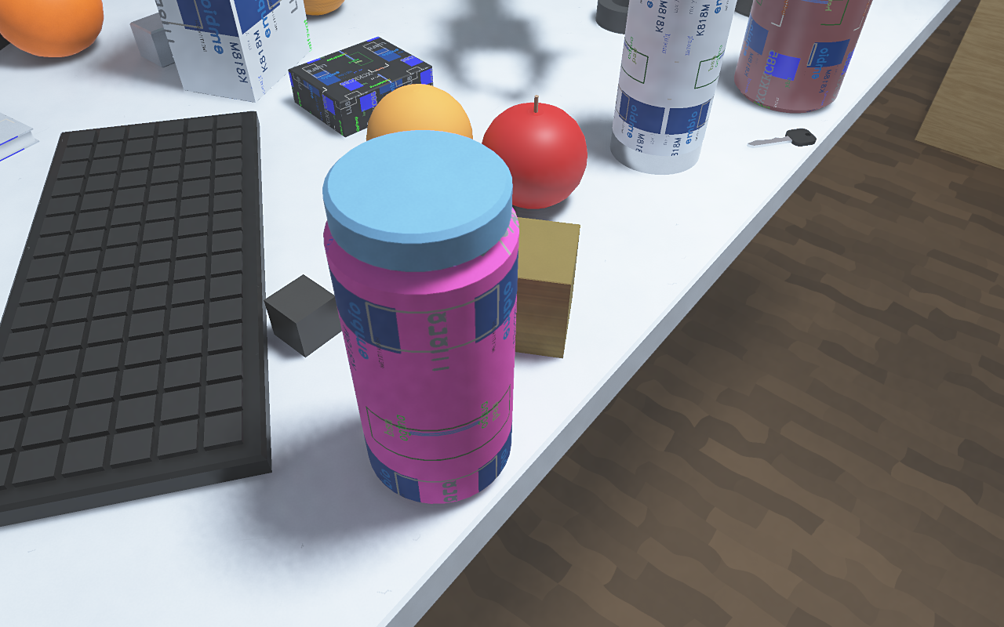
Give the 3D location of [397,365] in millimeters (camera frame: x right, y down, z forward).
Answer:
(-35, 18, 247)

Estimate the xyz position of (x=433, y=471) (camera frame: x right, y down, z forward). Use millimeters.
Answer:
(-27, 63, 292)

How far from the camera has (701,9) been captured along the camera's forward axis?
1.355 feet

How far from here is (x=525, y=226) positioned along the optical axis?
14.48 inches

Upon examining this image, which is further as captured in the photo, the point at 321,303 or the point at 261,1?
the point at 261,1

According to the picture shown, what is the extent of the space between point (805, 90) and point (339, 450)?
1.382 feet

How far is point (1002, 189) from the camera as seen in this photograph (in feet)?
6.205

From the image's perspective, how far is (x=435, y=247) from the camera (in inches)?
8.40

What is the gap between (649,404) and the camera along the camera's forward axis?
4.545 ft

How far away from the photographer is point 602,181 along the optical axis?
487mm

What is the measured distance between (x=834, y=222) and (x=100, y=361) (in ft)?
5.811

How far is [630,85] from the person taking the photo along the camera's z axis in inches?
18.22

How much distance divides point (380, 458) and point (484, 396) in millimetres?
60

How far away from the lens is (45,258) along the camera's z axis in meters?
0.401

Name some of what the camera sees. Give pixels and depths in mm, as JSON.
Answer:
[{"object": "key", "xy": [791, 136], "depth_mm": 523}, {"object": "box", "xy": [354, 82], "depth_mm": 520}]

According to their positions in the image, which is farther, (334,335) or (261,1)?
(261,1)

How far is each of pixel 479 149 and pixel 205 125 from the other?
330 millimetres

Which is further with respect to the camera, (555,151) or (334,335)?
(555,151)
